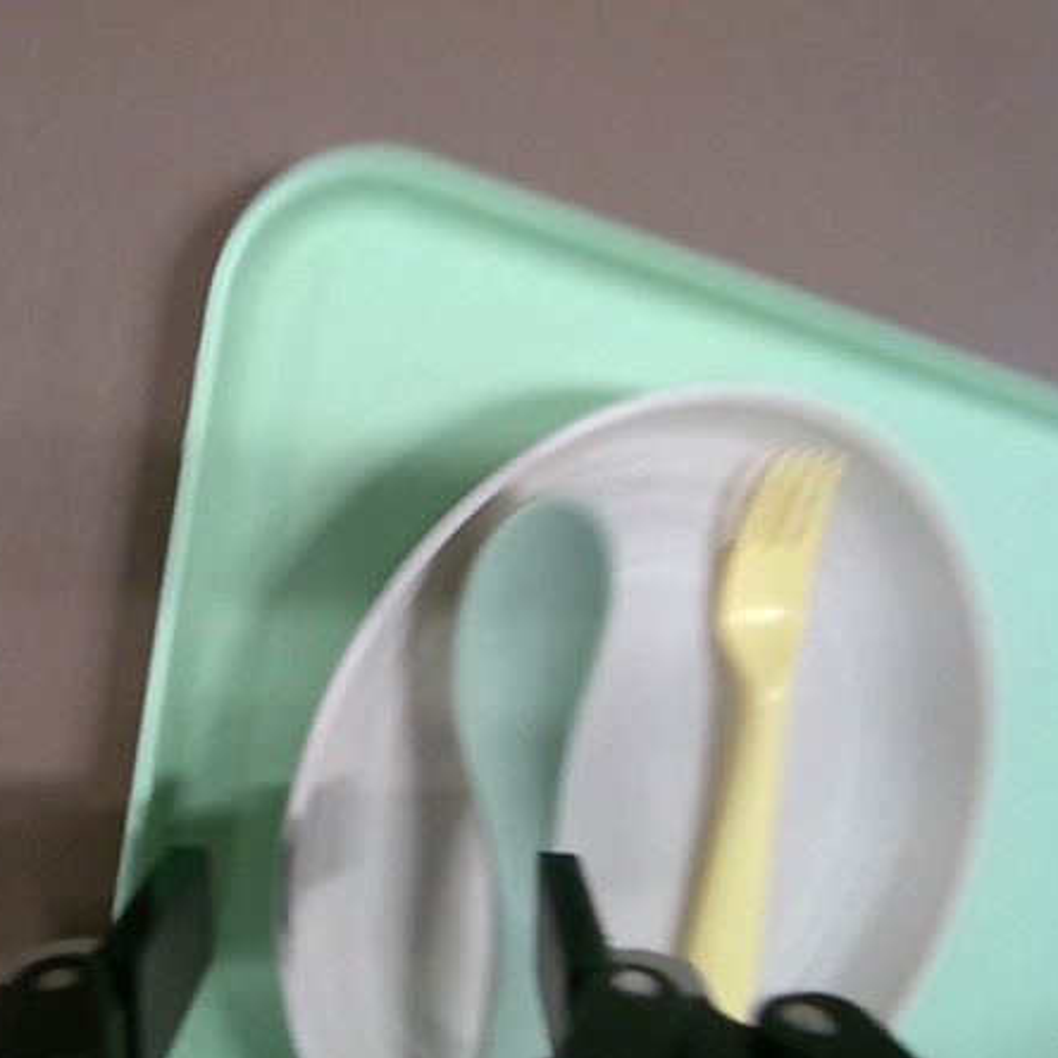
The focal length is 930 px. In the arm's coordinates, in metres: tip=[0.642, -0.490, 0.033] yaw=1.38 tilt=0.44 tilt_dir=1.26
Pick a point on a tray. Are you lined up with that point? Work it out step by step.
Tray: pixel (413, 315)
Where the gripper would land: (323, 872)
Error right in the image ~ 0.025 m
Error up in the image ~ 0.112 m
Image right, in the arm's axes = (cos(yaw), sin(yaw)) = (cos(1.38), sin(1.38)) = (0.190, 0.982)
Image up, in the arm's axes = (-sin(yaw), cos(yaw)) = (-0.982, 0.190)
Move = error right * image right + error up * image up = 0.025 * (0.190, 0.982) + 0.112 * (-0.982, 0.190) = (-0.105, 0.046) m
Goal = tip + move = (0.642, -0.490) + (-0.105, 0.046) = (0.537, -0.444) m
Distance to move = sqrt((-0.105)**2 + 0.046**2) = 0.115 m
Lined up (within 0.02 m)? 0.115 >= 0.02, so no
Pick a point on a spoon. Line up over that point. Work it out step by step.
Spoon: pixel (534, 584)
Where the gripper would land: (323, 872)
Error right in the image ~ 0.040 m
Error up in the image ~ 0.059 m
Image right, in the arm's axes = (cos(yaw), sin(yaw)) = (cos(1.38), sin(1.38)) = (0.190, 0.982)
Image up, in the arm's axes = (-sin(yaw), cos(yaw)) = (-0.982, 0.190)
Move = error right * image right + error up * image up = 0.040 * (0.190, 0.982) + 0.059 * (-0.982, 0.190) = (-0.050, 0.050) m
Goal = tip + move = (0.642, -0.490) + (-0.050, 0.050) = (0.592, -0.440) m
Distance to move = sqrt((-0.050)**2 + 0.050**2) = 0.071 m
Lined up already (within 0.02 m)? 0.071 >= 0.02, so no
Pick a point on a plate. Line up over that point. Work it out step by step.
Plate: pixel (387, 868)
Where the gripper would land: (323, 872)
Error right in the image ~ 0.016 m
Error up in the image ~ -0.004 m
Image right, in the arm's axes = (cos(yaw), sin(yaw)) = (cos(1.38), sin(1.38)) = (0.190, 0.982)
Image up, in the arm's axes = (-sin(yaw), cos(yaw)) = (-0.982, 0.190)
Move = error right * image right + error up * image up = 0.016 * (0.190, 0.982) + (-0.004) * (-0.982, 0.190) = (0.007, 0.015) m
Goal = tip + move = (0.642, -0.490) + (0.007, 0.015) = (0.649, -0.475) m
Distance to move = sqrt(0.007**2 + 0.015**2) = 0.017 m
Lined up already (within 0.02 m)? 0.017 < 0.02, so yes
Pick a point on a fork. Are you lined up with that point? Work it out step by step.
Fork: pixel (768, 565)
Where the gripper would land: (323, 872)
Error right in the image ~ 0.116 m
Error up in the image ~ 0.055 m
Image right, in the arm's axes = (cos(yaw), sin(yaw)) = (cos(1.38), sin(1.38)) = (0.190, 0.982)
Image up, in the arm's axes = (-sin(yaw), cos(yaw)) = (-0.982, 0.190)
Move = error right * image right + error up * image up = 0.116 * (0.190, 0.982) + 0.055 * (-0.982, 0.190) = (-0.032, 0.124) m
Goal = tip + move = (0.642, -0.490) + (-0.032, 0.124) = (0.610, -0.366) m
Distance to move = sqrt((-0.032)**2 + 0.124**2) = 0.128 m
Lined up (within 0.02 m)? 0.128 >= 0.02, so no
